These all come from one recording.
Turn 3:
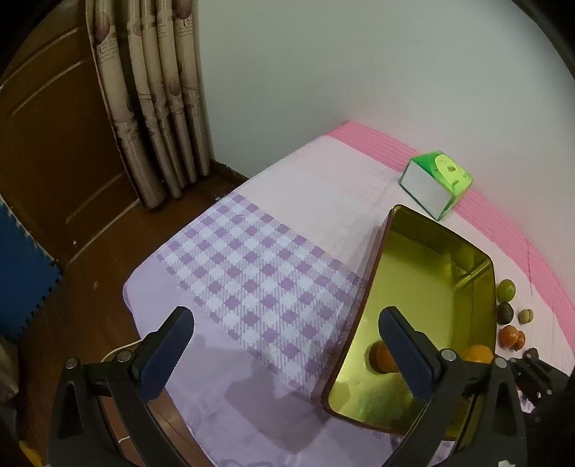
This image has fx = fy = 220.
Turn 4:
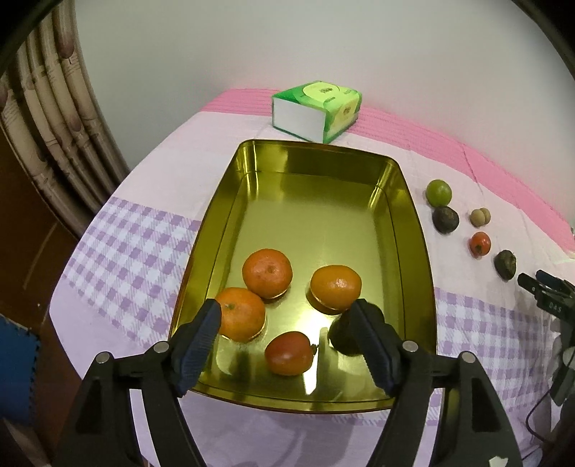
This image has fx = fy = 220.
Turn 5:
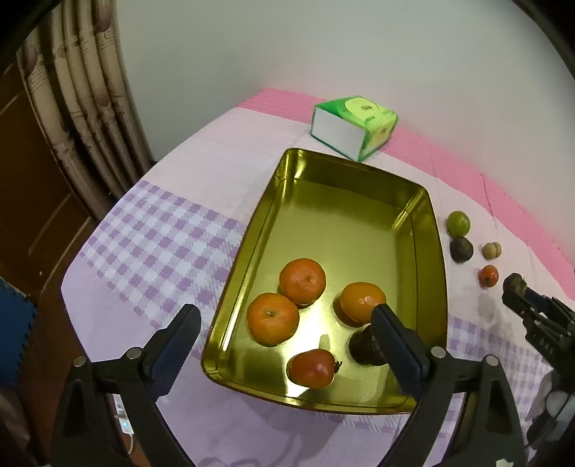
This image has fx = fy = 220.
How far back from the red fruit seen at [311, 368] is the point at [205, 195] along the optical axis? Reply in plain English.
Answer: About 11.1 centimeters.
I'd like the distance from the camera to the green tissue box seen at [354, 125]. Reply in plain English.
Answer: I'd say 26.7 centimeters.
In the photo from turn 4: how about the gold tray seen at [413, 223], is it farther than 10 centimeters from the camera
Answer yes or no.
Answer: Yes
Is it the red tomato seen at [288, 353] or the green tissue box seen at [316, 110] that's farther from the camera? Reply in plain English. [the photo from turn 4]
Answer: That's the green tissue box.
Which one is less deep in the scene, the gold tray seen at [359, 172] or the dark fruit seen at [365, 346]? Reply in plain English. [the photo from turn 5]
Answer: The dark fruit, I think.
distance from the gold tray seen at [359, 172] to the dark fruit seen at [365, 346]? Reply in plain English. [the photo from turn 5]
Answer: About 18.4 centimeters, straight-line.
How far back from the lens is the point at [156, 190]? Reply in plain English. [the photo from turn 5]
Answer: Looks like 25.0 centimeters.
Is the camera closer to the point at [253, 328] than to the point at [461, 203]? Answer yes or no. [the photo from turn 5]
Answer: Yes
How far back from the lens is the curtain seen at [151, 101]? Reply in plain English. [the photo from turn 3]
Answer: Close to 57.9 centimeters.
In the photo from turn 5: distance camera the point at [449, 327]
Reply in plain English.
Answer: It's 18.1 centimeters away.
